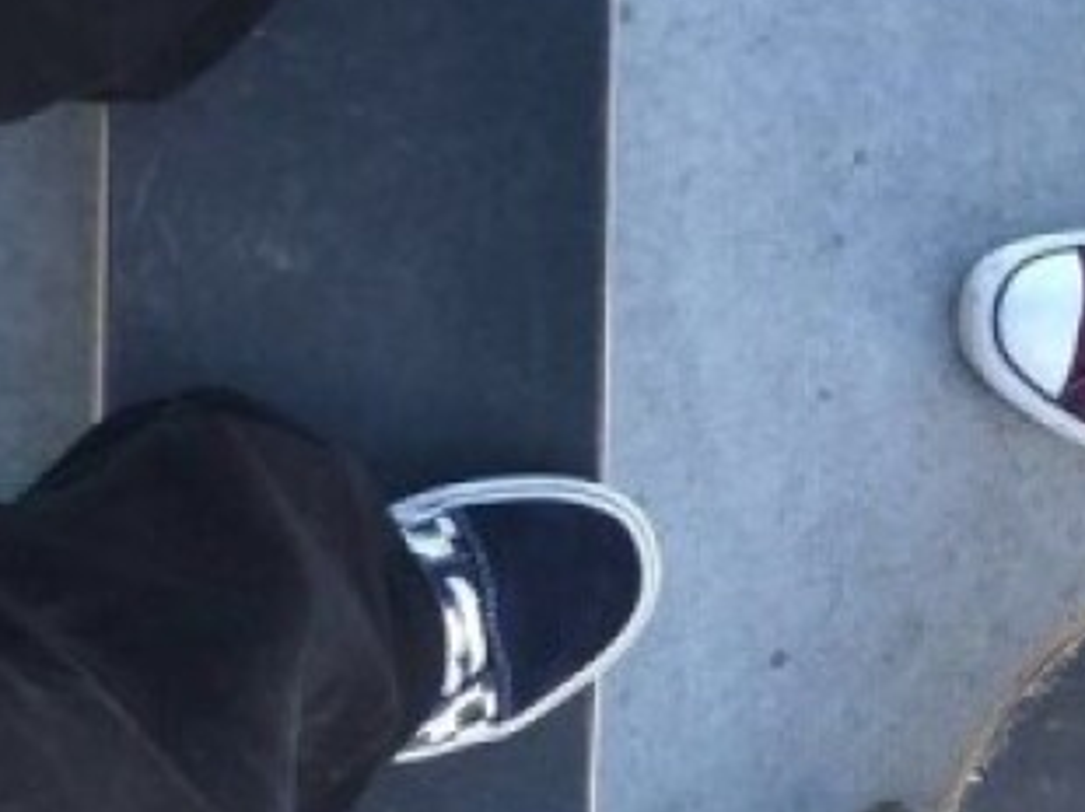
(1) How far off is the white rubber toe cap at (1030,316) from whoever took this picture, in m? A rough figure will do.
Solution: Roughly 1.6 m.
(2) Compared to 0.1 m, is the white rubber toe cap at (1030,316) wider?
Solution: no
